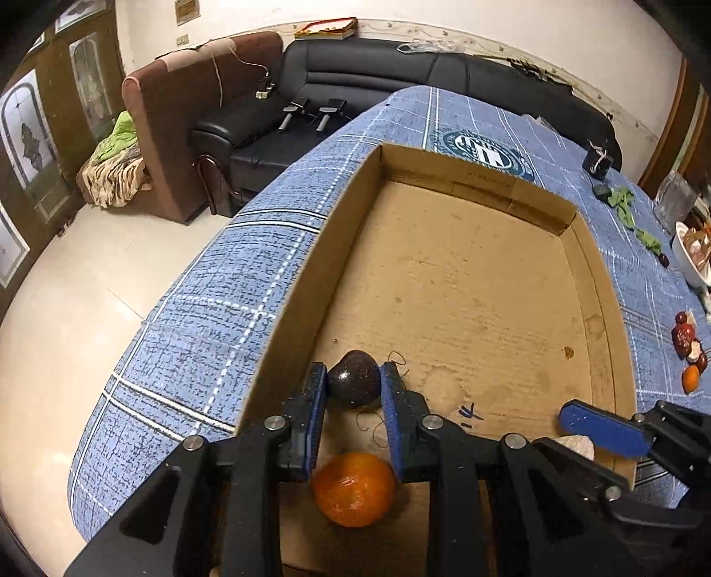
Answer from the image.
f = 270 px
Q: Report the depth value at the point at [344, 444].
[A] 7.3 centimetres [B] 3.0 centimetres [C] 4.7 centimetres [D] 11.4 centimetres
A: D
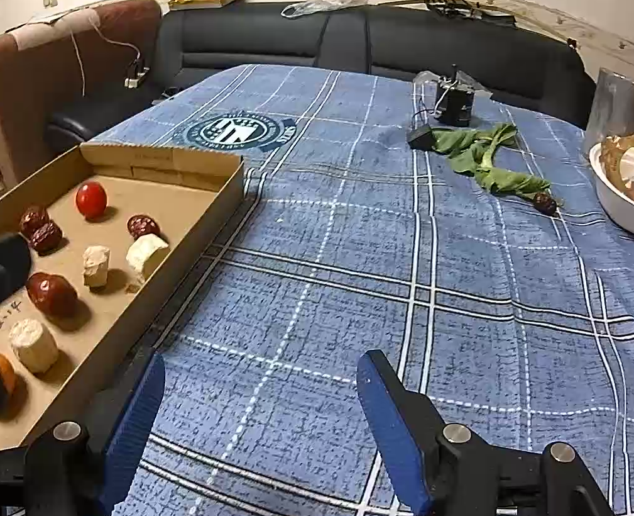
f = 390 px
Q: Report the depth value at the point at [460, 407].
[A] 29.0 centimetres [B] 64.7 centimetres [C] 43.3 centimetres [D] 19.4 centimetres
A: D
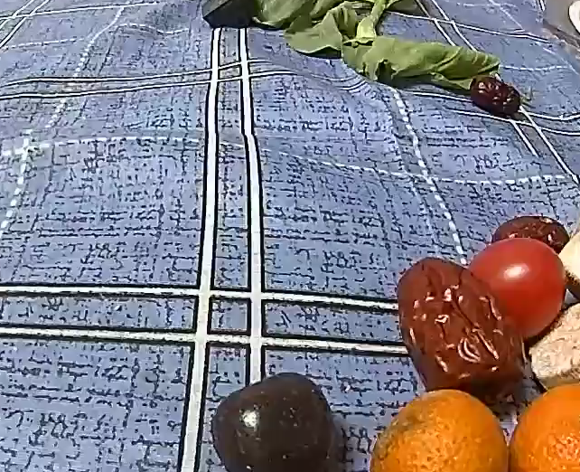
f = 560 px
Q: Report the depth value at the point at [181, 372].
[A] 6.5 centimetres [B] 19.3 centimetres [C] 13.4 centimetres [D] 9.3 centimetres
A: C
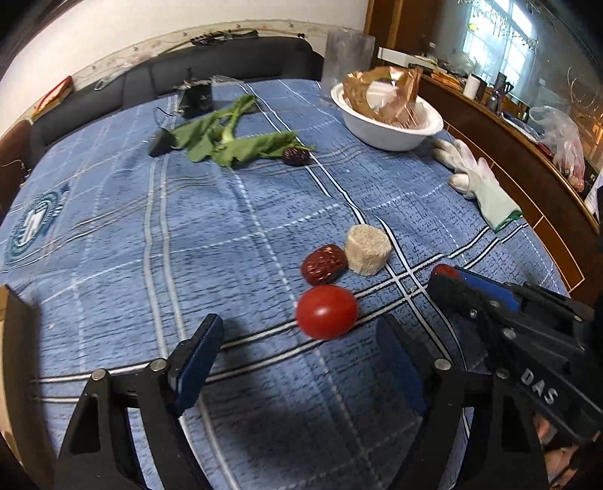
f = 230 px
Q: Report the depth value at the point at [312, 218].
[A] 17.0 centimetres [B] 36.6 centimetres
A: A
